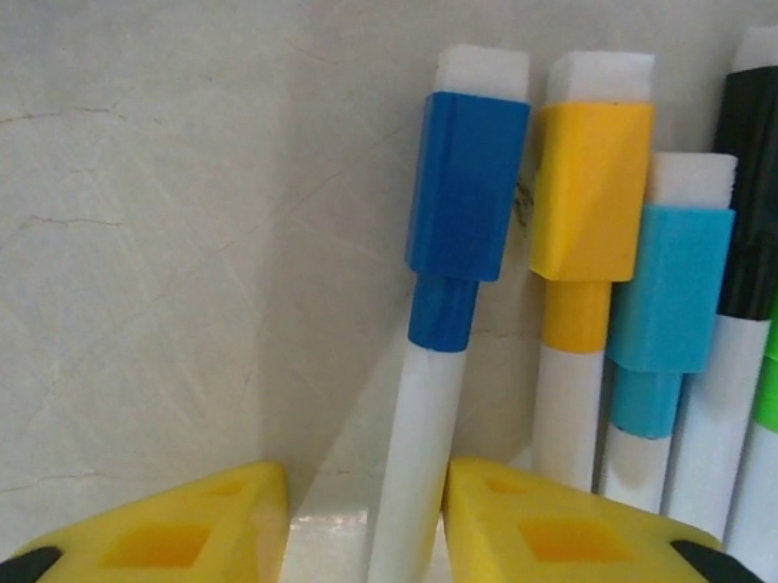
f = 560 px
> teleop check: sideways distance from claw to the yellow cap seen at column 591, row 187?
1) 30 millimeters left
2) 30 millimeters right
2) 30 millimeters right
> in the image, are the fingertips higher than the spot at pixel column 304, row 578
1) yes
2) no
1) yes
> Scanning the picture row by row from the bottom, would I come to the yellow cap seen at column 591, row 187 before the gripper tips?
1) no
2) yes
1) no
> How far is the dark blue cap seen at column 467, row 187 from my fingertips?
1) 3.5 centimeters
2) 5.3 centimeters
2) 5.3 centimeters
